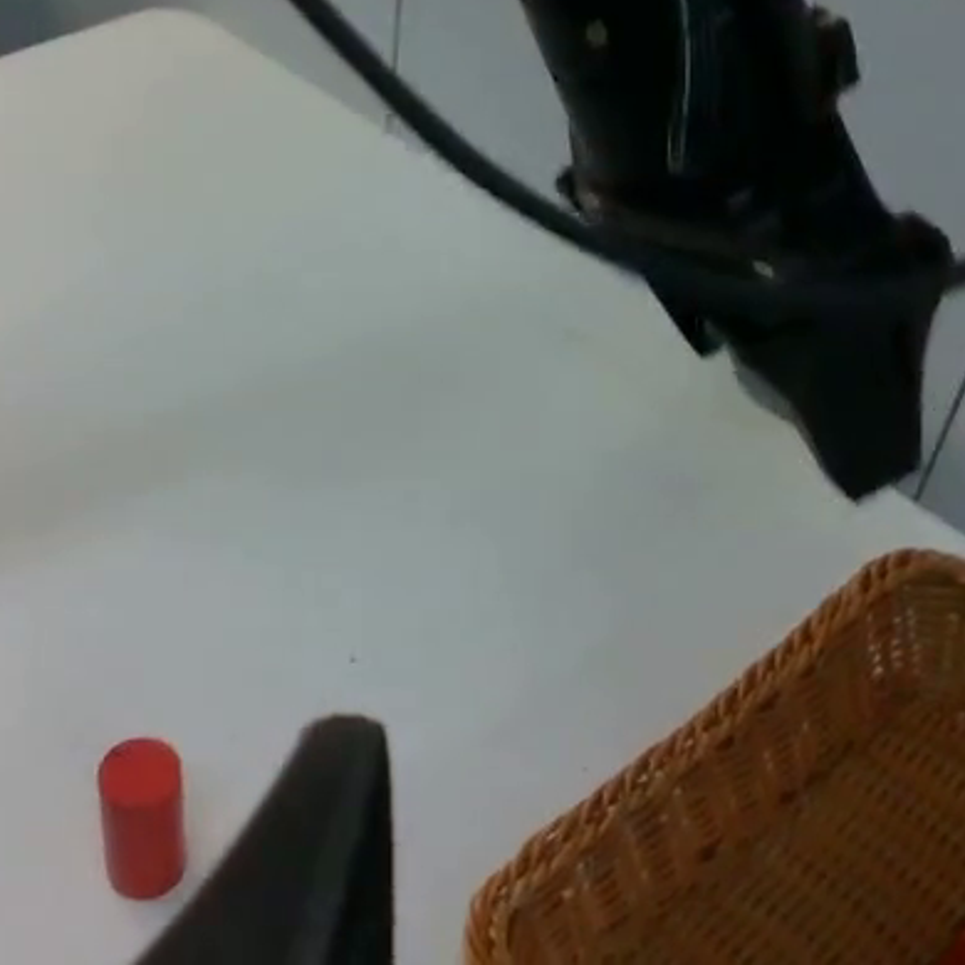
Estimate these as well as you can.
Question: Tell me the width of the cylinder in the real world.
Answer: 1.0 inches

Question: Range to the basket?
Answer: 22.9 inches

